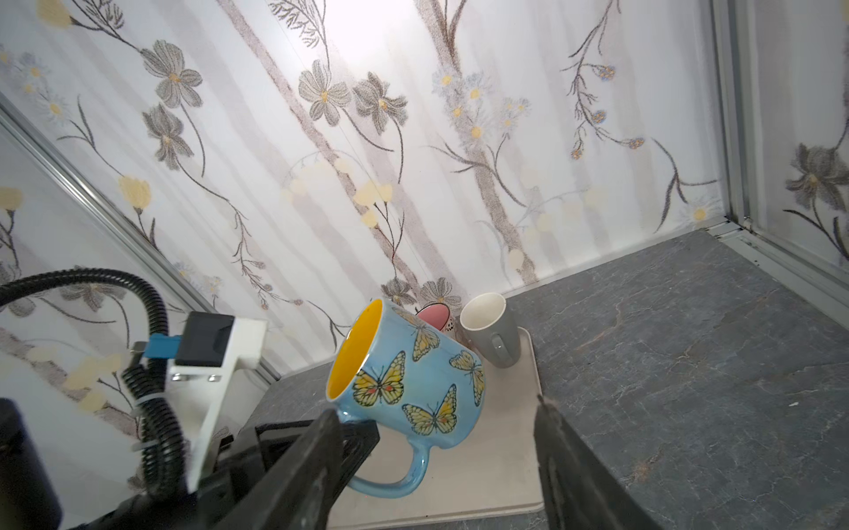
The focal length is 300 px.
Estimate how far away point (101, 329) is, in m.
0.64
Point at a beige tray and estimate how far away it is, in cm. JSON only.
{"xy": [482, 479], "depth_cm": 38.7}
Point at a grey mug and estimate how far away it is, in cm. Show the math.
Pixel: (496, 341)
Endpoints: (472, 341), (514, 321)
Apparent size = sqrt((514 - 472)^2 + (341 - 321)^2) = 47 px
Actual size: about 7.2 cm
Distance from the camera = focal length * actual size / apparent size = 300 * 7.2 / 47 = 46.0 cm
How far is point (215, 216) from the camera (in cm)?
70.5
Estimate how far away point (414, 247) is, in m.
0.69
